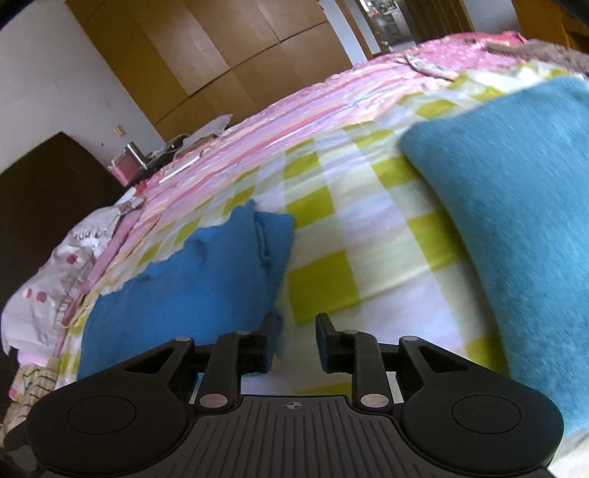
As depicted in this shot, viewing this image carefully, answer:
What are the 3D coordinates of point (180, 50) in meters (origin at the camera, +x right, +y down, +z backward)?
(-0.889, -1.585, -1.566)

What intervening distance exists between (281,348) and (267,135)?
61.3cm

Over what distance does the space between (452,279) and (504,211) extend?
0.213 feet

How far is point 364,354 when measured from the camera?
0.079 metres

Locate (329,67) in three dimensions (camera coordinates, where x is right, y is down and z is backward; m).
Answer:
(0.260, -1.439, -1.749)

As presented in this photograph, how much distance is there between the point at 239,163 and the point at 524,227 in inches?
23.78

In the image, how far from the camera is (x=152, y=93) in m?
1.777

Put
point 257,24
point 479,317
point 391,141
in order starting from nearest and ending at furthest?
1. point 479,317
2. point 391,141
3. point 257,24

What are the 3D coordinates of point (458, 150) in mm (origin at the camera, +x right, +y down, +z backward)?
(111, -71, -154)

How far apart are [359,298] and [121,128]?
2.175 meters

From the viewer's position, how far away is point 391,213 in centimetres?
23.1

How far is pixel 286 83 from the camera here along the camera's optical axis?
1828 millimetres

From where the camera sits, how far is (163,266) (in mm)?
379

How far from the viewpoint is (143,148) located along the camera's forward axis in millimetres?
1805

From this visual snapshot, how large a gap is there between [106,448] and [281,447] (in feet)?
0.116

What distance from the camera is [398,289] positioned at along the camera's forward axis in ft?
0.594

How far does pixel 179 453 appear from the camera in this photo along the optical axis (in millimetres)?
39

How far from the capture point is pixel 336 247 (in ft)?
0.782

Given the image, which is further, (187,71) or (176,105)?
(176,105)

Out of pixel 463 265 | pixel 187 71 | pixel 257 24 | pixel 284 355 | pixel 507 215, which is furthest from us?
pixel 187 71

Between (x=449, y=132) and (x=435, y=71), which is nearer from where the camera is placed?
(x=449, y=132)

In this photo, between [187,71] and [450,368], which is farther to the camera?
[187,71]

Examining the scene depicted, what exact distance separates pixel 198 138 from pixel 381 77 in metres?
1.023
